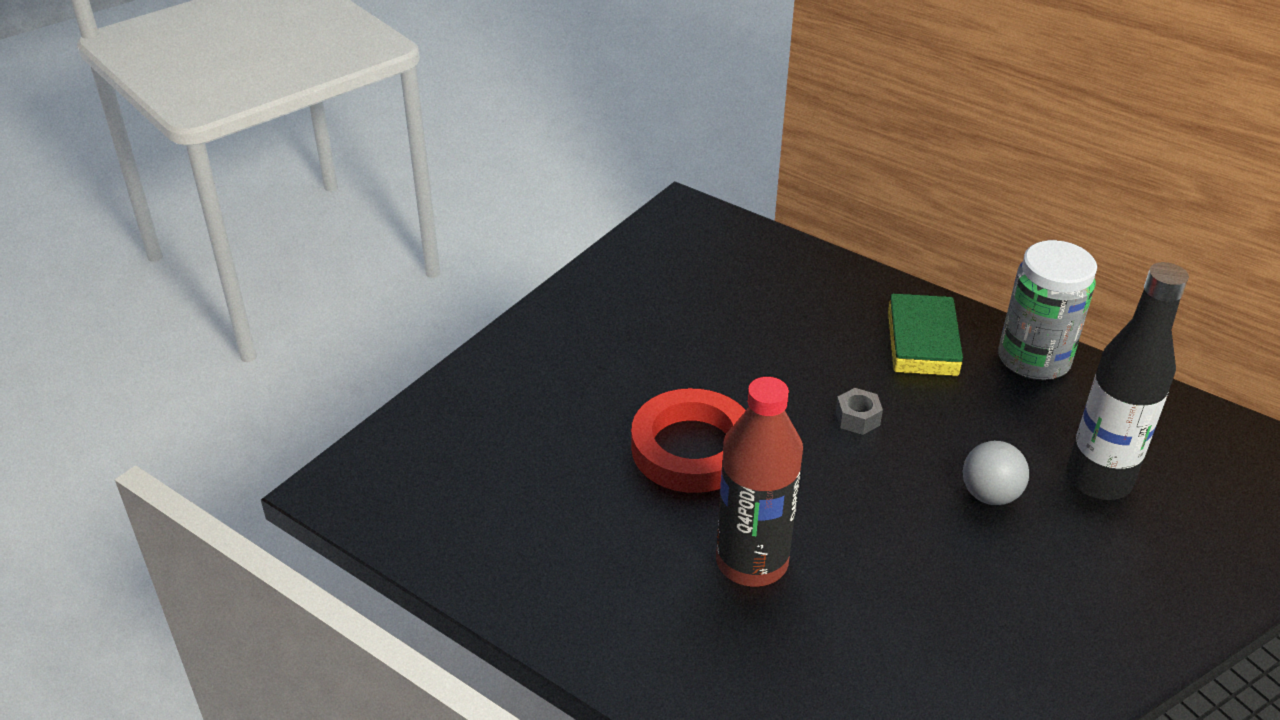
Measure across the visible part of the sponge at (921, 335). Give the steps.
Real size ≈ 6.8 cm
Edges: (890, 335), (958, 335)
Apparent size = 958 − 890 = 68 px
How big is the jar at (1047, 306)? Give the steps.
Real size ≈ 13.7 cm
Edges: (1027, 377), (1066, 242)
Apparent size = √((1066 − 1027)² + (377 − 242)²) = 141 px
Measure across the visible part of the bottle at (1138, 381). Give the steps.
Real size ≈ 5.8 cm
Edges: (1098, 368), (1167, 391)
Apparent size = √((1167 − 1098)² + (391 − 368)²) = 73 px
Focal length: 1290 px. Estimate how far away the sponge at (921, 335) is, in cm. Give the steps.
Distance from the camera = focal length × real size ÷ apparent size = 1290 × 6.8 ÷ 68 = 129.0 cm
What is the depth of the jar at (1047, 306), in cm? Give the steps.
Distance from the camera = focal length × real size ÷ apparent size = 1290 × 13.7 ÷ 141 = 125.3 cm
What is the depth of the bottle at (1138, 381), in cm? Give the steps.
Distance from the camera = focal length × real size ÷ apparent size = 1290 × 5.8 ÷ 73 = 102.5 cm
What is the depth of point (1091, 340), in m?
1.656
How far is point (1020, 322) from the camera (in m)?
1.248
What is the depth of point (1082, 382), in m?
1.279
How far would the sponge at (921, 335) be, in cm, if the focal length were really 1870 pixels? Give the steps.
Distance from the camera = focal length × real size ÷ apparent size = 1870 × 6.8 ÷ 68 = 187.0 cm
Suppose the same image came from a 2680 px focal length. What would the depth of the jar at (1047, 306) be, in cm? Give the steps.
Distance from the camera = focal length × real size ÷ apparent size = 2680 × 13.7 ÷ 141 = 260.4 cm
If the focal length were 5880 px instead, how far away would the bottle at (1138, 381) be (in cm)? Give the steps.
Distance from the camera = focal length × real size ÷ apparent size = 5880 × 5.8 ÷ 73 = 467.2 cm
